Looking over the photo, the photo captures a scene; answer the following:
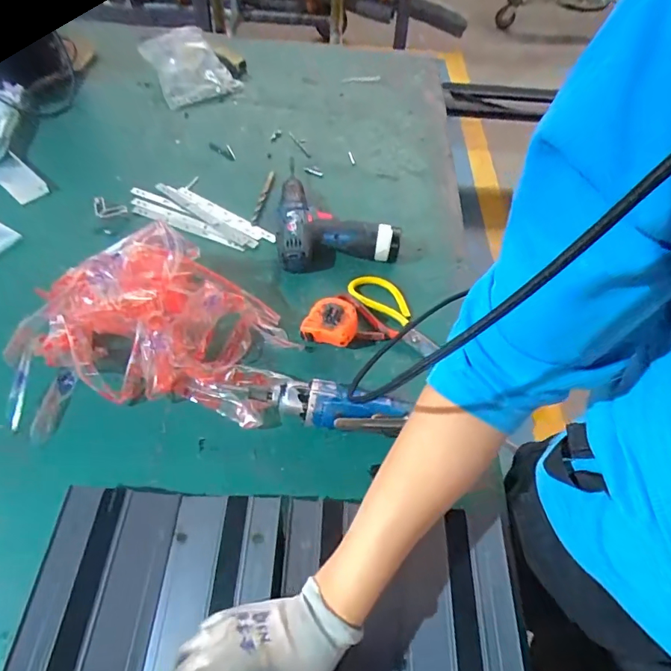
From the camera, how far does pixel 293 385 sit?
0.523 meters

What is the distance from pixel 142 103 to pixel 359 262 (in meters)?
0.524

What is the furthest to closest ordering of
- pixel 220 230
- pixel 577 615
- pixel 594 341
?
pixel 220 230
pixel 577 615
pixel 594 341

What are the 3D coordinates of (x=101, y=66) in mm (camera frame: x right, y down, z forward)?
(-444, -509, 850)

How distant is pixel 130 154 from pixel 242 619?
0.791m

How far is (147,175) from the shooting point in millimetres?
868

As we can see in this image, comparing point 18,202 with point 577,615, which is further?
point 18,202

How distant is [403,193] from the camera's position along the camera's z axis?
2.600 ft

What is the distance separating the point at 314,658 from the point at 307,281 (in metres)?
0.475

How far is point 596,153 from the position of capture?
207 millimetres

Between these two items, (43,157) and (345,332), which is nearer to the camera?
(345,332)

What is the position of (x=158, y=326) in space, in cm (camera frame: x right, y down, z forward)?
(-20.6, -1.1, 52.0)

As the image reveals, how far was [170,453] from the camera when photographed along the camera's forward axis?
0.528 m

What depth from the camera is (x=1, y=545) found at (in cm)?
46.4

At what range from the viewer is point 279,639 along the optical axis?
0.342m

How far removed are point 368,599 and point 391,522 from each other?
0.205 ft

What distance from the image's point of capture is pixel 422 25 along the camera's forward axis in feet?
6.685

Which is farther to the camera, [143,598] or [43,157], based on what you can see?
[43,157]

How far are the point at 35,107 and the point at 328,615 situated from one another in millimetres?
951

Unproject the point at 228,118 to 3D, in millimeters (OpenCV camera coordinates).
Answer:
(-203, -411, 850)

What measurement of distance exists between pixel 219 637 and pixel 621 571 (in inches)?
12.86

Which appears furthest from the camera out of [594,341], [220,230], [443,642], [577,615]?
[220,230]

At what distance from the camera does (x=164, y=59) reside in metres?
0.900
